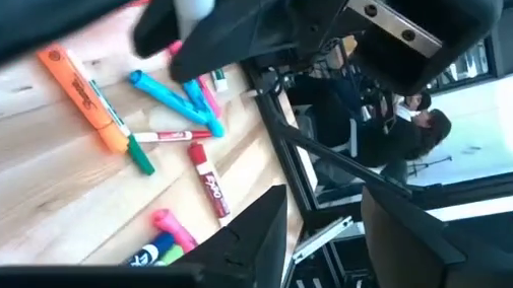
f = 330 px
Q1. What depth does the camera see the red marker at pixel (206,170) at?
A1. Close to 42.1 centimeters.

Q2. remaining fingertip advance to the orange marker at pixel (53,56)?
A2. Looks like 17.6 centimeters.

Q3. In this wrist-cam shot, is the red marker at pixel (206,170) right of the fingers?
A3. No.

Q4. How much should the hand move in the plane at right angles to the fingers to point right at the orange marker at pixel (53,56)?
A4. Go 20.9 centimeters to the left and 3.2 centimeters up.

